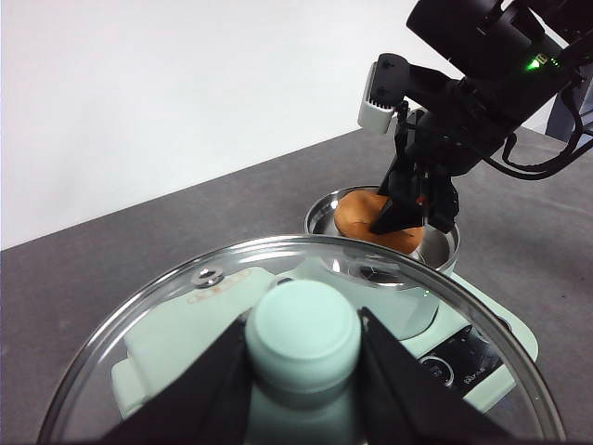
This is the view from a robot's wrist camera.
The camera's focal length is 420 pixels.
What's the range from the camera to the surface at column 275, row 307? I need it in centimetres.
11.0 centimetres or so.
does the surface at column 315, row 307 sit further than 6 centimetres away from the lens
Yep.
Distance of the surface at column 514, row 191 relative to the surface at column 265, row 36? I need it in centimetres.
roughly 50.7 centimetres
